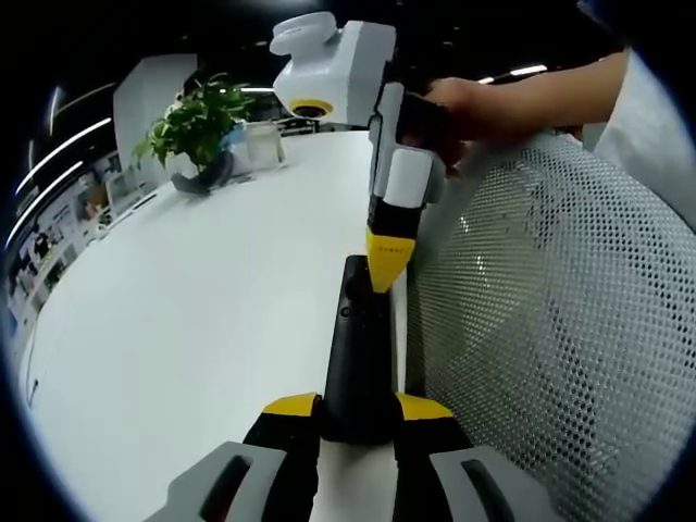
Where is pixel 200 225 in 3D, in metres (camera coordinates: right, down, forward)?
(-0.269, -0.089, 0.313)

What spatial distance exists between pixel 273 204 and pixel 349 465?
0.358 meters

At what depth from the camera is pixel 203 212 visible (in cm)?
35.4

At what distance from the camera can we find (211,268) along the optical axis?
0.227m

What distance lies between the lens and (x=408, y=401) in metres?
0.092

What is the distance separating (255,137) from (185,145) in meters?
0.204

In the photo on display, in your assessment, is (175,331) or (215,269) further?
(215,269)

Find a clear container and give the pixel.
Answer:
[263, 145]

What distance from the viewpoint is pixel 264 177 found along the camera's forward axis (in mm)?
472

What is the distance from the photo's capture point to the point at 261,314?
0.177 meters

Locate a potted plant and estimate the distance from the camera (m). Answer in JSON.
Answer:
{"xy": [201, 131], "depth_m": 0.393}

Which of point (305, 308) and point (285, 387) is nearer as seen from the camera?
point (285, 387)

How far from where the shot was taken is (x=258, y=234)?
0.900 feet

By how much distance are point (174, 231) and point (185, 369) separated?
31.0 cm

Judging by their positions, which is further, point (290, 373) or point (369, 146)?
point (369, 146)

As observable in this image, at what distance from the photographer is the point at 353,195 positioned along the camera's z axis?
35.4 centimetres

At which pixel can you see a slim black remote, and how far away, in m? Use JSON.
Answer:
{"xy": [356, 338], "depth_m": 0.134}

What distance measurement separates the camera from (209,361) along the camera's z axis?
142 millimetres

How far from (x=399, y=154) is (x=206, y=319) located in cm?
19.9

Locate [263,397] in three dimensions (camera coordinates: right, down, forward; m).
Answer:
(-0.063, 0.077, 0.125)
